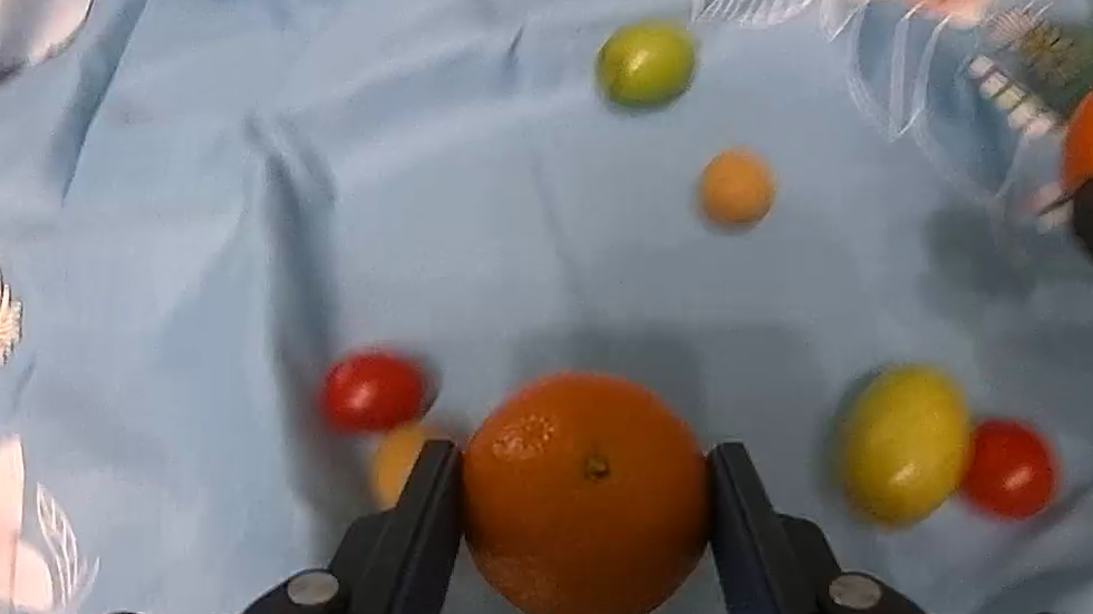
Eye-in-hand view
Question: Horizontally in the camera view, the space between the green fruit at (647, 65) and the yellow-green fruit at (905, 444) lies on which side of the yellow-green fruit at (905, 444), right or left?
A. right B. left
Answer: B

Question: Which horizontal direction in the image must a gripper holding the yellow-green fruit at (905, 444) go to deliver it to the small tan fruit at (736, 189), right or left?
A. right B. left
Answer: B

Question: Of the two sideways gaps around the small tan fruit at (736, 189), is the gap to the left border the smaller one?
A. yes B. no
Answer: B

